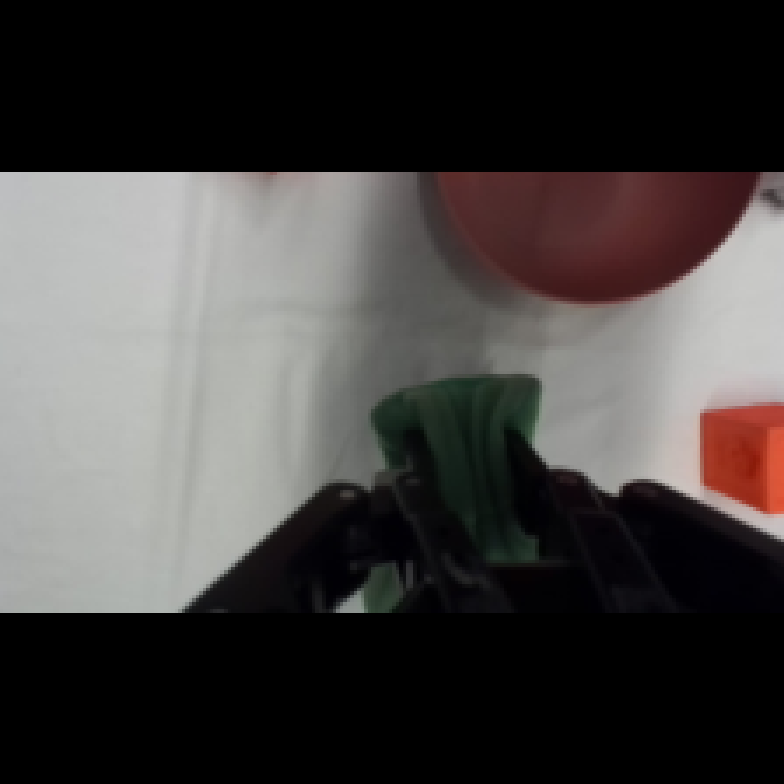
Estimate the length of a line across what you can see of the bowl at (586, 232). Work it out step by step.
Physical size ≈ 14.0 cm
Edges: (460, 238), (722, 238)
Size in pixels = 722 − 460 = 262 px
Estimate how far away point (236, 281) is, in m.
0.28
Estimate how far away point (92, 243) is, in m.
0.27
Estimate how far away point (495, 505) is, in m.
0.14
